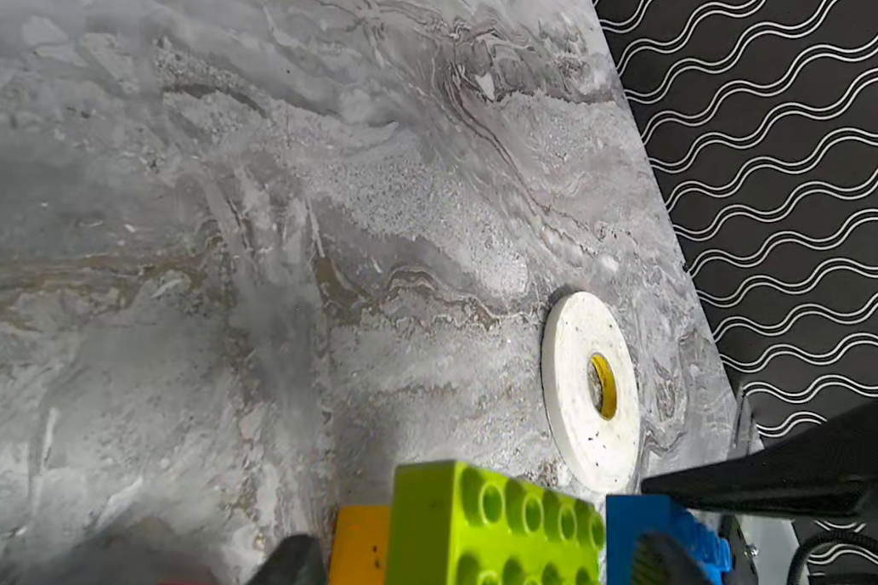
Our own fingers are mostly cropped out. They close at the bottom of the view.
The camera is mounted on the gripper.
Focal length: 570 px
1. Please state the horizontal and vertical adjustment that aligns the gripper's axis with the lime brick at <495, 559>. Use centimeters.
right 0.2 cm, down 2.6 cm
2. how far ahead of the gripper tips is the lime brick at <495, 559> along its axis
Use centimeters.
2.1 cm
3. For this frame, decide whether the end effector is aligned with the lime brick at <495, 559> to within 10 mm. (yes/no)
no
